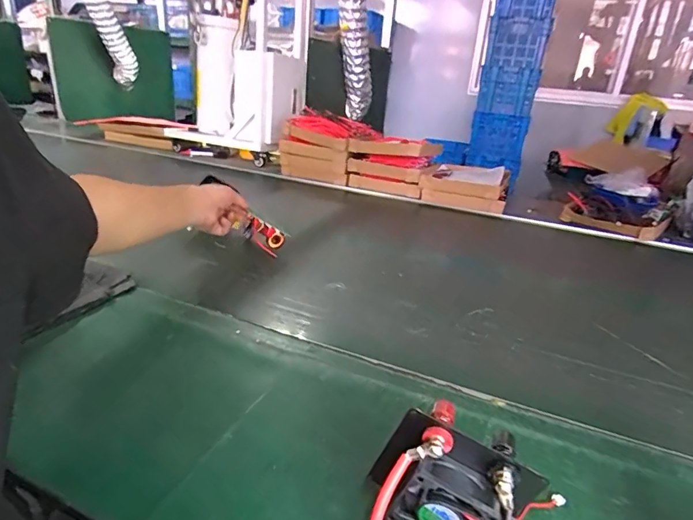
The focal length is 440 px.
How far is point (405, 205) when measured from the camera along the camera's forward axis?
132.4cm

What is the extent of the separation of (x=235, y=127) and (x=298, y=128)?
308 mm

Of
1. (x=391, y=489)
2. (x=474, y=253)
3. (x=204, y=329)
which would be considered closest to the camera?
(x=391, y=489)

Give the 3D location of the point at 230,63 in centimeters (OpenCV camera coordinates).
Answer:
(-41.6, -70.3, 159.1)

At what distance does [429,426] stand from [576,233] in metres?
1.039

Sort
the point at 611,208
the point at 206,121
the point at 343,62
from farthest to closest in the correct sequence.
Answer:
the point at 343,62 → the point at 206,121 → the point at 611,208

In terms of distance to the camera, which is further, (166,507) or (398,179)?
(398,179)

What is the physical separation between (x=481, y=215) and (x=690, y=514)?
0.942m

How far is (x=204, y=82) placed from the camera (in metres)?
1.602

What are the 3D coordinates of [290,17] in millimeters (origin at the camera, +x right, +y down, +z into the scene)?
(-203, -886, 1623)

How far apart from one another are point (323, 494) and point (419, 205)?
1040 mm

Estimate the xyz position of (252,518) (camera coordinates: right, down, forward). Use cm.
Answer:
(-7.3, 20.1, 34.6)

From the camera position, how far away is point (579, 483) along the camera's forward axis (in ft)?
1.271

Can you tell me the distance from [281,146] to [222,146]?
0.298m

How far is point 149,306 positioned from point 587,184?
4.094ft

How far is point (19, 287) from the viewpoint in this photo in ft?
1.020

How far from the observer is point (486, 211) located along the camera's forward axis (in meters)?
1.232

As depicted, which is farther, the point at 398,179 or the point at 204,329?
the point at 398,179

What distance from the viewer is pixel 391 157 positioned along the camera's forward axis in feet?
4.280

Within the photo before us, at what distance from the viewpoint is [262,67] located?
4.682 feet

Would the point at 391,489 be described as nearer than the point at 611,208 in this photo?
Yes

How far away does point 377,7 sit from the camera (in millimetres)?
2321

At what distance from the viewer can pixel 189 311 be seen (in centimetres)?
61.3
